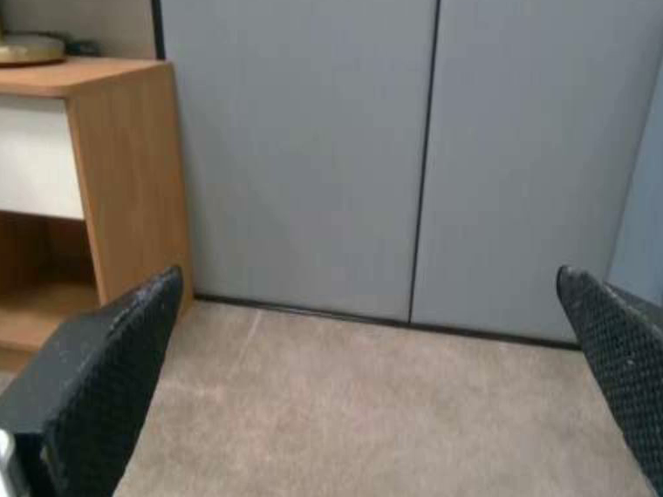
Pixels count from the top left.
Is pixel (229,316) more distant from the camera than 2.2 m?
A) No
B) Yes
A
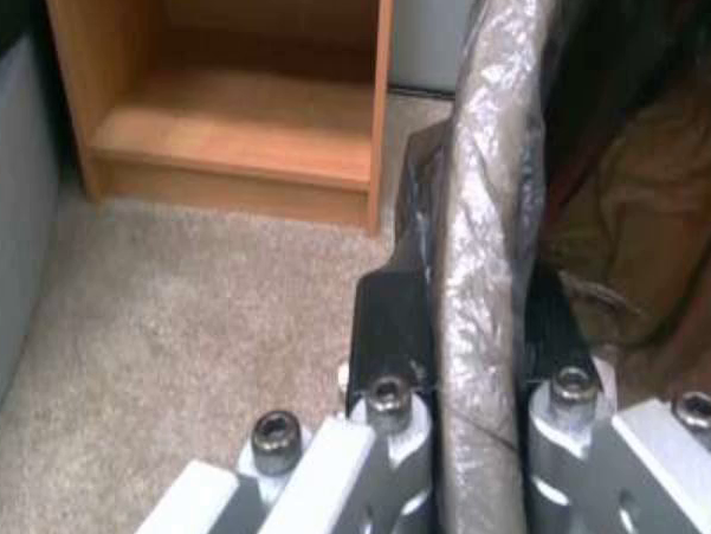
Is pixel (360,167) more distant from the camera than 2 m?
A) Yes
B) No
B
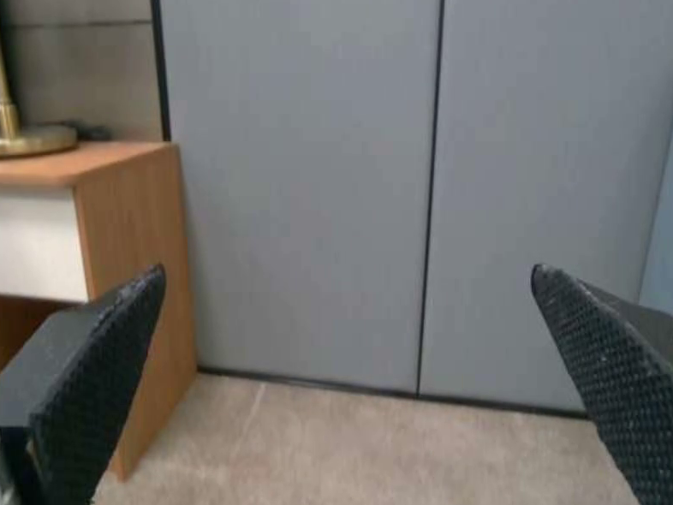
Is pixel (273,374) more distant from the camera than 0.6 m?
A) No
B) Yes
B
